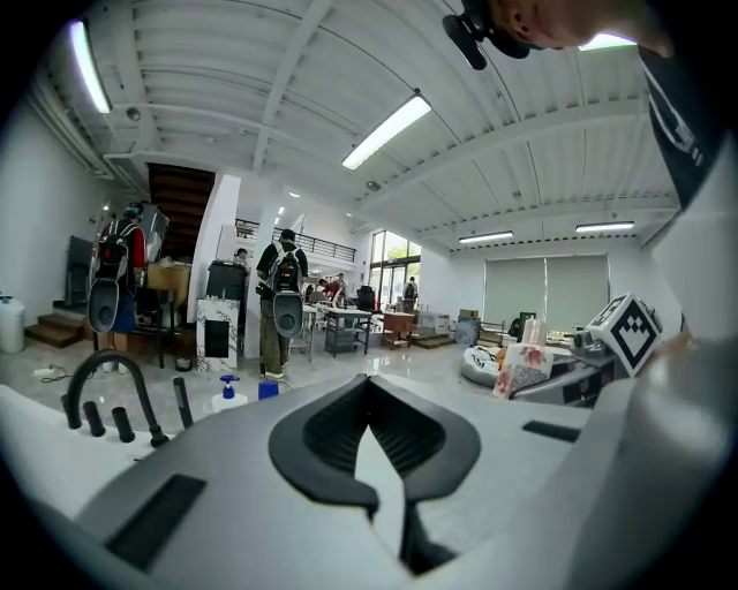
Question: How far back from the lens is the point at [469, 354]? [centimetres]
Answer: roughly 235.9 cm

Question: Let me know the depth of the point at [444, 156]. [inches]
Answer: roughly 65.0 in

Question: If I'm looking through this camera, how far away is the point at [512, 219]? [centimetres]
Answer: roughly 251.1 cm

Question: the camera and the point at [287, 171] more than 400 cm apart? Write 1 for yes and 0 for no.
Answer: 0

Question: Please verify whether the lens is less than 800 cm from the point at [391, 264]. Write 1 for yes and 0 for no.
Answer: 1

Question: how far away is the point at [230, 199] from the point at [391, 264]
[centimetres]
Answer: roughly 454.4 cm

